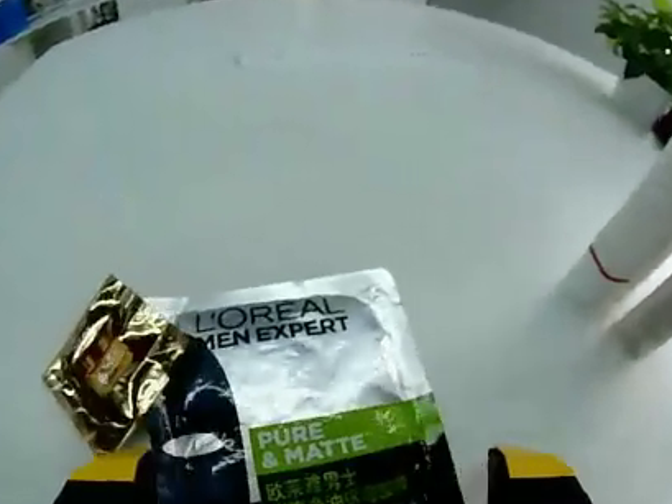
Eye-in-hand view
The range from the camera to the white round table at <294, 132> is 24.6 centimetres.
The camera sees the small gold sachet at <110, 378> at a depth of 11.7 centimetres.
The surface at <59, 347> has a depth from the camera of 12.5 centimetres.
